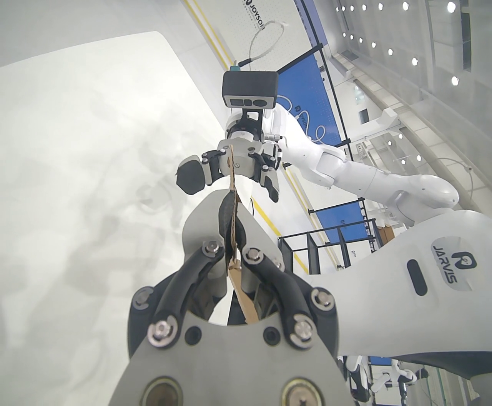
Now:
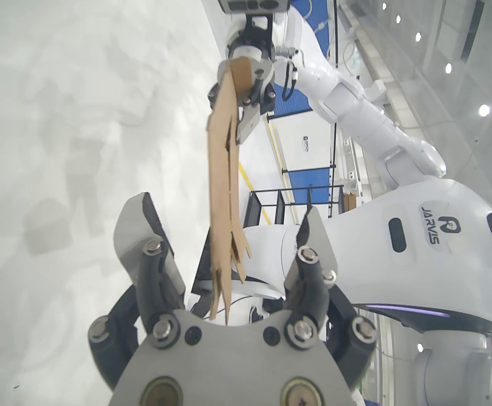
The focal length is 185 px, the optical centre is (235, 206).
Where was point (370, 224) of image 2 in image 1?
[389, 268]
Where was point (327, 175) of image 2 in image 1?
[358, 208]
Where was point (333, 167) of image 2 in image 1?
[361, 199]
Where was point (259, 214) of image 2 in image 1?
[291, 259]
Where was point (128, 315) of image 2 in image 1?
on the gripper
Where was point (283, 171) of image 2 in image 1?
[309, 212]
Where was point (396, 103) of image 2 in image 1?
[412, 125]
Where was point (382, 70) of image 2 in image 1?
[388, 99]
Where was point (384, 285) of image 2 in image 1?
[415, 333]
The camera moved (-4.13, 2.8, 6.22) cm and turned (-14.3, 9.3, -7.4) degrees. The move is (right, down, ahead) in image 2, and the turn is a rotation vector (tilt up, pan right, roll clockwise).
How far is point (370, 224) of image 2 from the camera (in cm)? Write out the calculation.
Same point in image 1: (389, 268)
Lens distortion: too large to triangulate
Depth by eye ~ 38.6 cm
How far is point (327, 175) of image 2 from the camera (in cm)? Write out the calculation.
Same point in image 1: (358, 208)
Lens distortion: small
Corrected for the turn = (358, 208) rotated by (14.3, -9.3, 7.4) degrees = (322, 176)
Disparity in x = 322 - 327 = -5 px, too small to triangulate
Depth by eye ~ 380.4 cm
